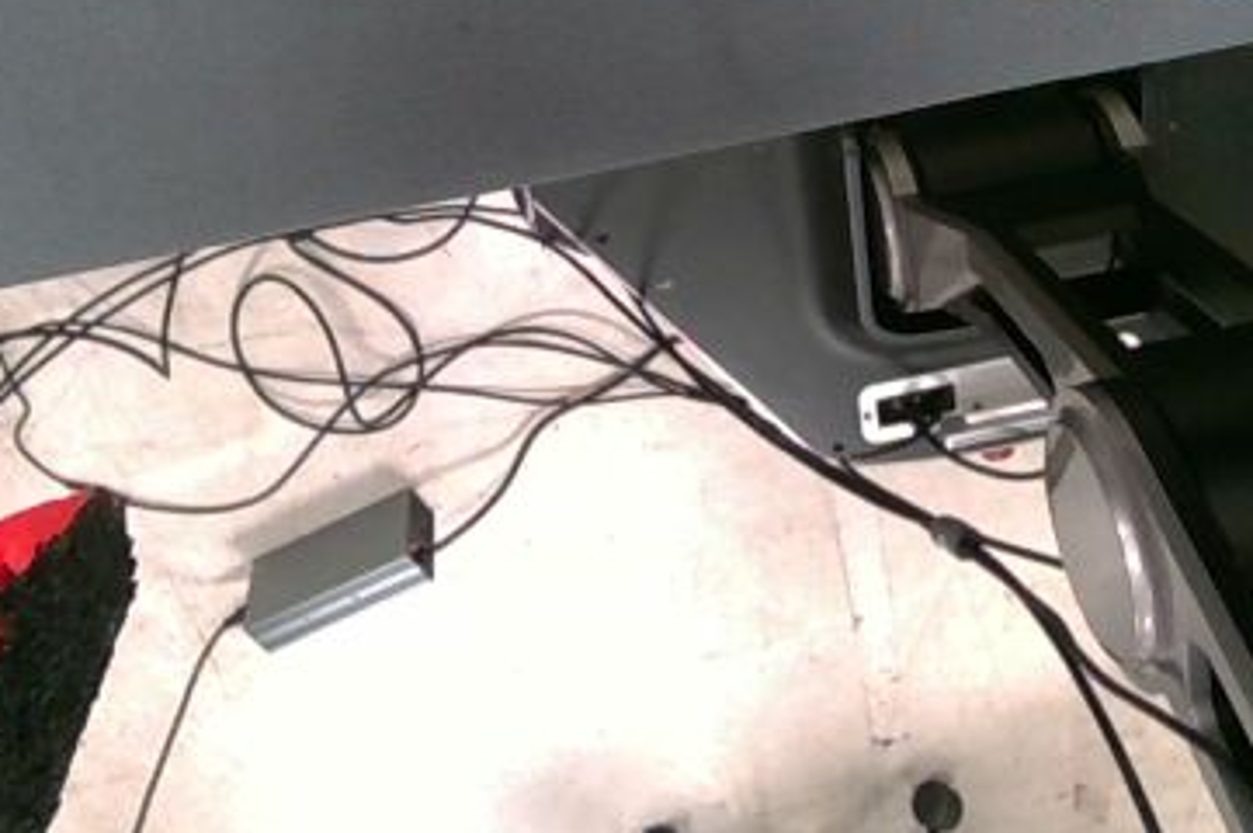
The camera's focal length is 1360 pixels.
how wide would u say the grey box at 366,557 is
(in metres) Roughly is fine. Answer in a sentence.
=> The real width of the grey box at 366,557 is roughly 0.1 m.
How long do you think the grey box at 366,557 is, in metres? Roughly is fine. Answer in a sentence.
=> In the real world, the longest dimension of the grey box at 366,557 is about 0.2 m.
